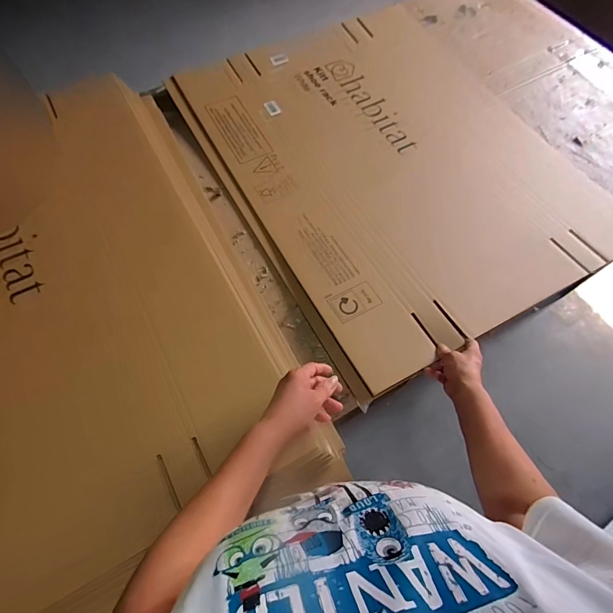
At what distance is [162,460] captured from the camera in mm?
529

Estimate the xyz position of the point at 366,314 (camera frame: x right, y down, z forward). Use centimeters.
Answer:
(12.1, 1.9, 72.3)

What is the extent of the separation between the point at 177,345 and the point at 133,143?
549 millimetres

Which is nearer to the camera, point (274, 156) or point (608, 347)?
point (274, 156)

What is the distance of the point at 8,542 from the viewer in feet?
1.77

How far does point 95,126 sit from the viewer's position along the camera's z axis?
907 millimetres

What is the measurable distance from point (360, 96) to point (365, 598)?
3.816 feet

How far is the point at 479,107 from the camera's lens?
3.426 feet

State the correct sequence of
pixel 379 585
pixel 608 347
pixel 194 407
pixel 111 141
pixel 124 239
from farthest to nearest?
pixel 608 347 > pixel 111 141 > pixel 124 239 > pixel 194 407 > pixel 379 585

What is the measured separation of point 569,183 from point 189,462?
40.47 inches

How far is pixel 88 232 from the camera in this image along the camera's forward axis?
74.2 cm

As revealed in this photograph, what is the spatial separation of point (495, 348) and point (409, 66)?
1.36 metres

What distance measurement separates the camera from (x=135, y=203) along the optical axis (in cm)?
79.1

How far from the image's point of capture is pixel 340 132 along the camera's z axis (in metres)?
1.00

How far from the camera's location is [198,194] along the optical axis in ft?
2.86

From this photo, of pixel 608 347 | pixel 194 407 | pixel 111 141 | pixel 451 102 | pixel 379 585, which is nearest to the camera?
pixel 379 585

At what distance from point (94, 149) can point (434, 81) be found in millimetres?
930

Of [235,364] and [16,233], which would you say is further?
[16,233]

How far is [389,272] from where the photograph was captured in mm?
779

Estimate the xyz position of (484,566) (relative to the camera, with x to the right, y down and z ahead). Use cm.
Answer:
(11.3, 16.6, 21.8)

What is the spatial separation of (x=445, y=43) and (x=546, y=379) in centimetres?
146.5

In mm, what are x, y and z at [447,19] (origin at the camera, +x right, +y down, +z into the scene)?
(487, -981, 1316)

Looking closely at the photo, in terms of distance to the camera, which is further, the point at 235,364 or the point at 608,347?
the point at 608,347
